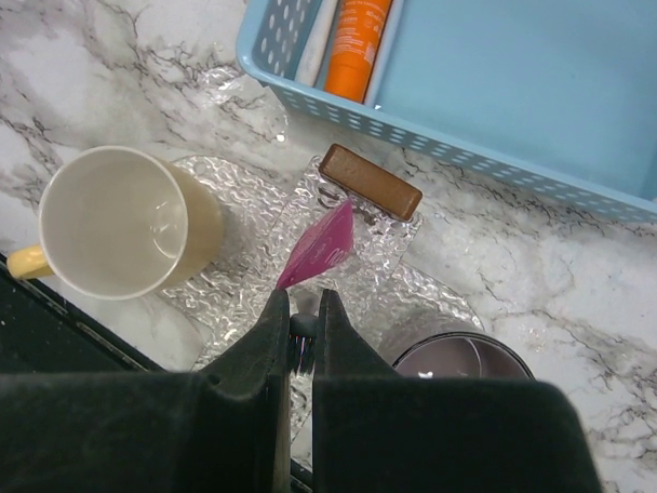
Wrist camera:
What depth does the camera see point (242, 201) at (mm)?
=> 320 mm
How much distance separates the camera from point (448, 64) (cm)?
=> 30.9 cm
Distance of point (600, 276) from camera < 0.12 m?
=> no
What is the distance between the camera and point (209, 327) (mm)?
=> 323 mm
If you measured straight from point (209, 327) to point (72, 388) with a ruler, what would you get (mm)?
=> 303 mm
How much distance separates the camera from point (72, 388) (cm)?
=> 3.3 cm
